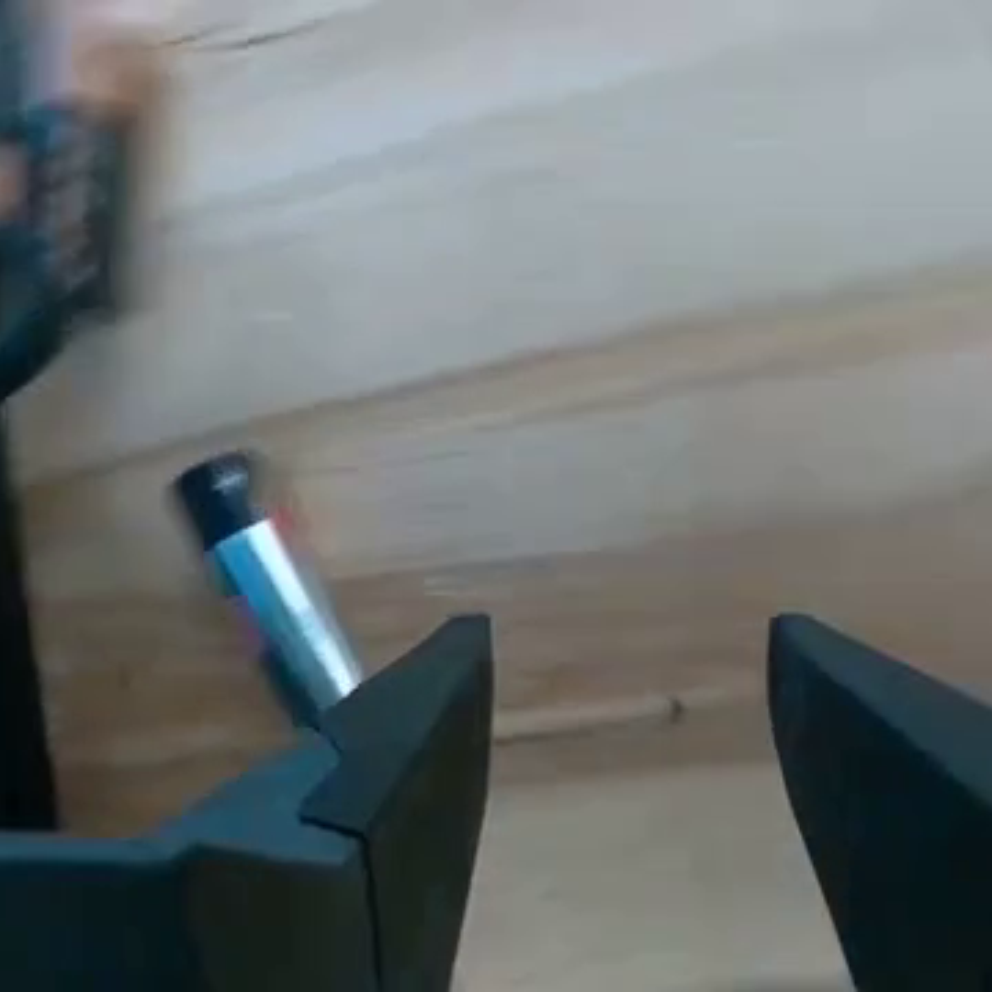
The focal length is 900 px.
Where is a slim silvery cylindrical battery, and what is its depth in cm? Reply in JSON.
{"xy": [310, 657], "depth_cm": 14.3}
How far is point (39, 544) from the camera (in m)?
0.157
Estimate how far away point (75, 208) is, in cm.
15.0
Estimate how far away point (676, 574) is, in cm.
13.7
